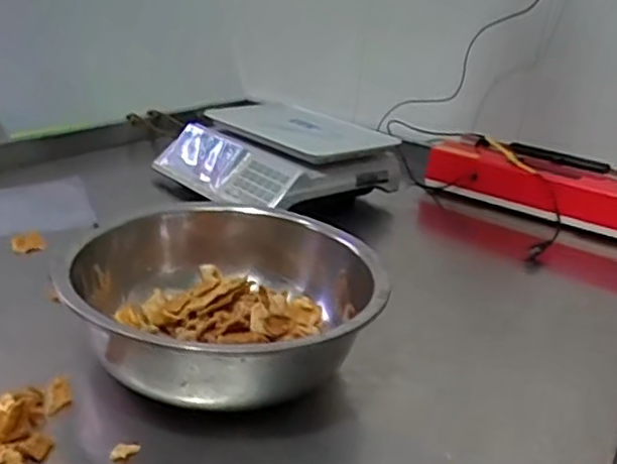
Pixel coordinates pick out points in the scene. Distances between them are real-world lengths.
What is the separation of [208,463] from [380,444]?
160 millimetres

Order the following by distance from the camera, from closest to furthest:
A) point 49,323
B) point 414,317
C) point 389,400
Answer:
point 389,400, point 49,323, point 414,317

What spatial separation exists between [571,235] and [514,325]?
320 mm

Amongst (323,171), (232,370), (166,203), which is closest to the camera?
(232,370)

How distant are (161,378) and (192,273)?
0.238m

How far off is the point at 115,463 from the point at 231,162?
0.575m

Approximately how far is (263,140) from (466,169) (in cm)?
35.9

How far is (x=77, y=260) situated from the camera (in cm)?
73.7

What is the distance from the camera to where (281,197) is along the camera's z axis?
0.974 metres

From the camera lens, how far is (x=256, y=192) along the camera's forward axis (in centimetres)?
101.5

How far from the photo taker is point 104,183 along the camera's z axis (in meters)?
1.152

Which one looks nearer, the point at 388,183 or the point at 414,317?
the point at 414,317

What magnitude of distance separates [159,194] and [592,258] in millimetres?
745

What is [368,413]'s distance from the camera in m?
0.639

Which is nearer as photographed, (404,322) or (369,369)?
(369,369)

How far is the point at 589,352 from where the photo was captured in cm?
77.6

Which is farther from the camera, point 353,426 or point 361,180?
point 361,180

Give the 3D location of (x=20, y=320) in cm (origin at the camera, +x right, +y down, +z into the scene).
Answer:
(-32.5, 10.0, 72.9)

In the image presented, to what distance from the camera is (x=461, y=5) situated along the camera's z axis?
3.207 feet

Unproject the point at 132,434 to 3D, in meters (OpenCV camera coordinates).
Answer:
(-0.162, 0.186, 0.593)

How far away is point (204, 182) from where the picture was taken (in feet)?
3.474

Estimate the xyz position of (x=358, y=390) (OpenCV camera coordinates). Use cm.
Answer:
(5.2, 16.4, 66.6)

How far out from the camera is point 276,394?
1.937 ft
